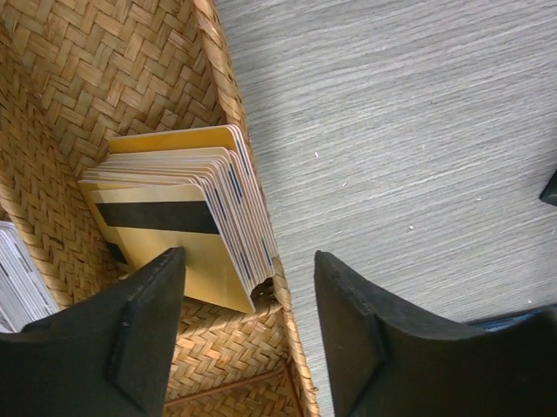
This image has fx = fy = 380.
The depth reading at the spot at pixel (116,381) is 7.2 cm.
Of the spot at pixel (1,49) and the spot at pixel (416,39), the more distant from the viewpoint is the spot at pixel (416,39).
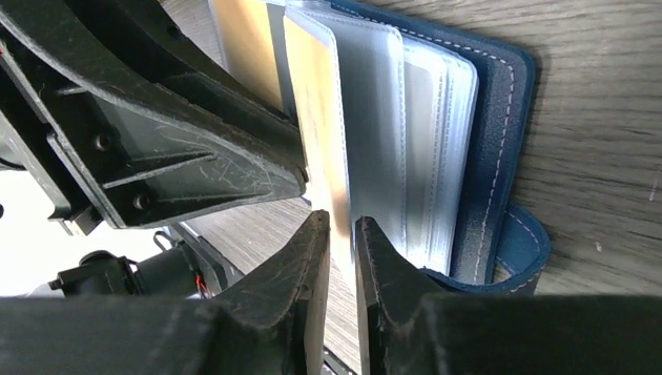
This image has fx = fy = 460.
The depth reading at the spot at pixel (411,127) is 12.7 cm.
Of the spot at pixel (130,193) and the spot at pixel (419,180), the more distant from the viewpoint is the spot at pixel (130,193).
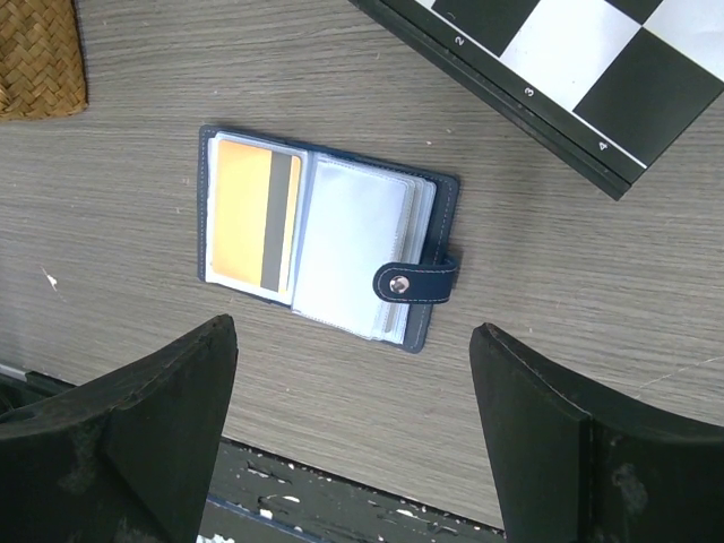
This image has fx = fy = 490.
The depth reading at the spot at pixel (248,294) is 32.2 cm.
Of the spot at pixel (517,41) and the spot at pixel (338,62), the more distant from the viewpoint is the spot at pixel (338,62).
